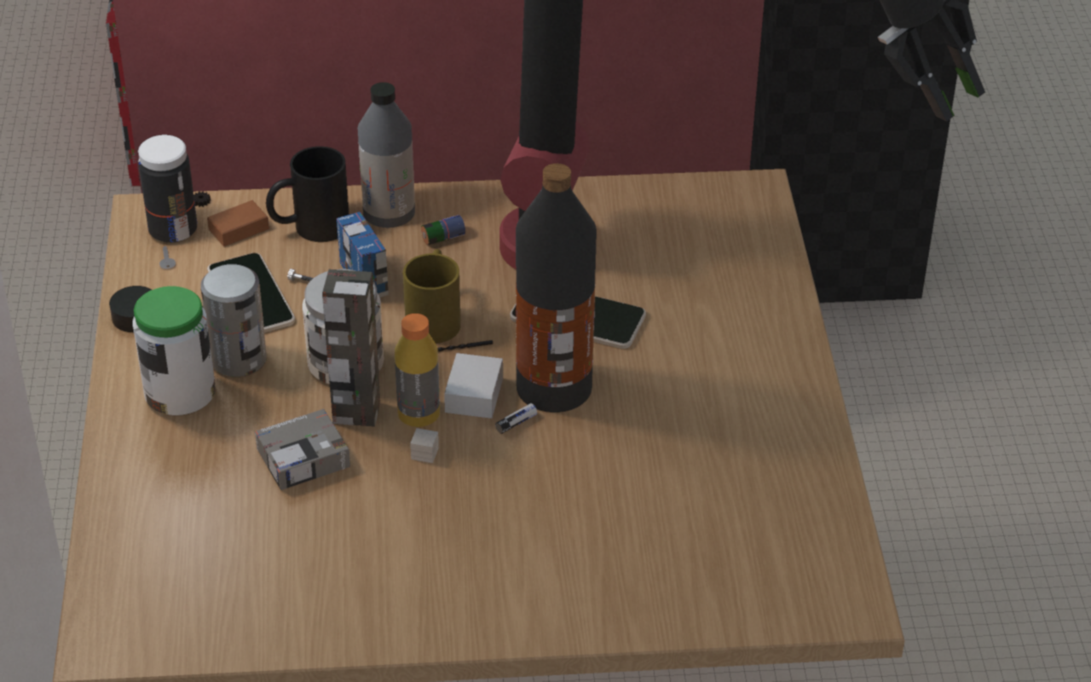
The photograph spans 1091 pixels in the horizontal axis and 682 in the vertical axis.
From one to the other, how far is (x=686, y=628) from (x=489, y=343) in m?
0.485

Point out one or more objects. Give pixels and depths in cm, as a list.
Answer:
- bottle (555, 297): 236.6 cm
- box (474, 385): 246.8 cm

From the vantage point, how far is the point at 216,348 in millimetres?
2495

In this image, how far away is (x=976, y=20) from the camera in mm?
4648

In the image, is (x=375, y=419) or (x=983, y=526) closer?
(x=375, y=419)

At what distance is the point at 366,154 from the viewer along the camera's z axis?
266.5 cm

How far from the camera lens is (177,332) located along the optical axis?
94.14 inches

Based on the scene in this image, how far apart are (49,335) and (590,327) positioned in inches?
67.75

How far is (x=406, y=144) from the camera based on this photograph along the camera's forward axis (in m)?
2.662

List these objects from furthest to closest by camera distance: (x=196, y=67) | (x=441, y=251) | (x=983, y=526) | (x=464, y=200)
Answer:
(x=983, y=526) > (x=196, y=67) > (x=464, y=200) > (x=441, y=251)

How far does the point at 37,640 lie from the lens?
3.016 m

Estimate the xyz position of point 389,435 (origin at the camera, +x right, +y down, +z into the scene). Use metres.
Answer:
(-0.176, 0.106, 2.452)

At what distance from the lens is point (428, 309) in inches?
99.72

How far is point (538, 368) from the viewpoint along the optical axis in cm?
244.2

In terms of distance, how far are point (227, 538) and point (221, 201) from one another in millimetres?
590

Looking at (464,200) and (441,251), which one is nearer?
(441,251)

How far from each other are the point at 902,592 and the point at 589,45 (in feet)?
3.387

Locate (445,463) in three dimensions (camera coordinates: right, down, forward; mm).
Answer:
(-112, 136, 2419)
